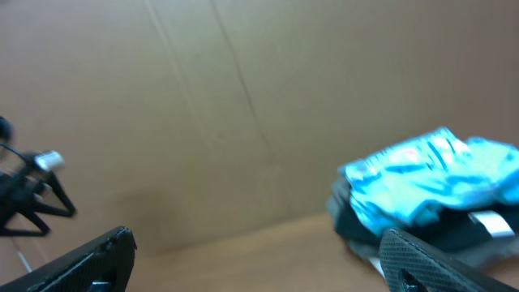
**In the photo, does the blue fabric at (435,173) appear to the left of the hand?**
No.

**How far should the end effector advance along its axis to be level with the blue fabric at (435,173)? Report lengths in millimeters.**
About 248 mm along the axis.

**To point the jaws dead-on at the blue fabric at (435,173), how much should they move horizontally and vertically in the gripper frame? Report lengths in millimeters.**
It's 249 mm to the right and 118 mm down.

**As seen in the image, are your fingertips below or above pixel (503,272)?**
The fingertips appear above pixel (503,272) in the image.

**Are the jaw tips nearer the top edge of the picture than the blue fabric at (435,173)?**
No.

